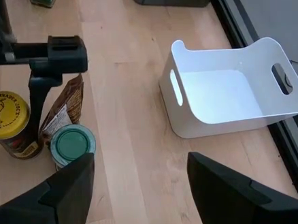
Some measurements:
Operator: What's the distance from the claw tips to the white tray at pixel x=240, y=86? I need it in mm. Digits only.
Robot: 380
